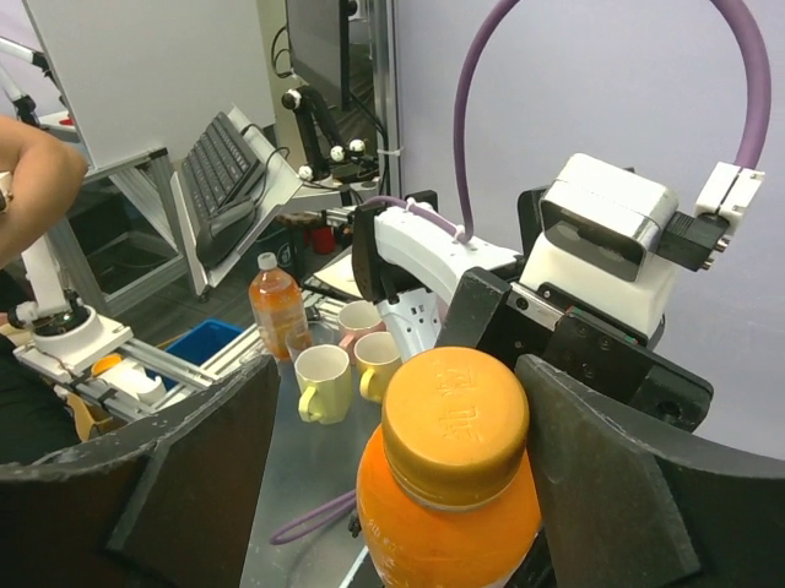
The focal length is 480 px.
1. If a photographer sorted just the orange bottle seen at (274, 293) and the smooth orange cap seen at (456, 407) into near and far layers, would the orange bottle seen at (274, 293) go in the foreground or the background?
the background
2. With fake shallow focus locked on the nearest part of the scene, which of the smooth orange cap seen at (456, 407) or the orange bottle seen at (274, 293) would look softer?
the orange bottle
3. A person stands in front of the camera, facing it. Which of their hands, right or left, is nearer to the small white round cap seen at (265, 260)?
right
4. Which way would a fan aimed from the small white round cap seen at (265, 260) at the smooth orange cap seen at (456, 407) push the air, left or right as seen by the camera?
right
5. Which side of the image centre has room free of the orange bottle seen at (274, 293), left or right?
right
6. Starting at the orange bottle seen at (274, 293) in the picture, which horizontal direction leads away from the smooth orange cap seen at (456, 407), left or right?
left
